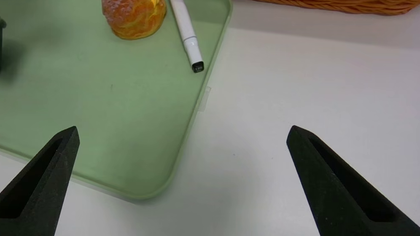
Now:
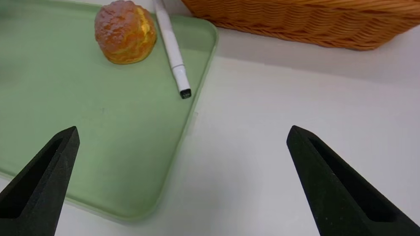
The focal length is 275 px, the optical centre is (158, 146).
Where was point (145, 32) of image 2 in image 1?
[155, 3]
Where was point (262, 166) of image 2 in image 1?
[279, 142]
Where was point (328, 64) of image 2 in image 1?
[353, 32]
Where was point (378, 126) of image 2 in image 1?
[410, 97]
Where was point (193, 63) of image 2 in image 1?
[206, 36]
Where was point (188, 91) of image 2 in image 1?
[201, 64]
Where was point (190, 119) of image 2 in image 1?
[202, 93]
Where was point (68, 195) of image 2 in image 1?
[76, 174]
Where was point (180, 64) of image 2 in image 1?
[192, 36]
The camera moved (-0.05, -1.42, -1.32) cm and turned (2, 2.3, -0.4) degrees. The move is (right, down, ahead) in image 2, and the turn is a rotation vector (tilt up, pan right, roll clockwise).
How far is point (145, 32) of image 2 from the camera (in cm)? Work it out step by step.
Same point in image 1: (155, 3)
Lens distortion: small
Corrected for the turn = (155, 3) rotated by (-2, -2.3, 0.4) degrees = (145, 15)
Disparity in y = 15 - 32 = -17 px
Pixels from centre = 15 - 146 = -131 px
Depth = (focal length * move down - pixels from centre * move ahead) / disparity = (275 * (-1.42) - (-131) * (-1.32)) / (-17) = (-390.5 - 172.92) / (-17) = -563.42 / (-17) = 33.1 cm
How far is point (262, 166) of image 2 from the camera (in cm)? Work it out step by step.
Same point in image 1: (279, 142)
Lens distortion: small
Corrected for the turn = (279, 142) rotated by (-2, -2.3, 0.4) degrees = (266, 152)
Disparity in y = 152 - 166 = -14 px
Pixels from centre = 152 - 146 = 6 px
Depth = (focal length * move down - pixels from centre * move ahead) / disparity = (275 * (-1.42) - 6 * (-1.32)) / (-14) = (-390.5 - (-7.92)) / (-14) = -382.58 / (-14) = 27.3 cm
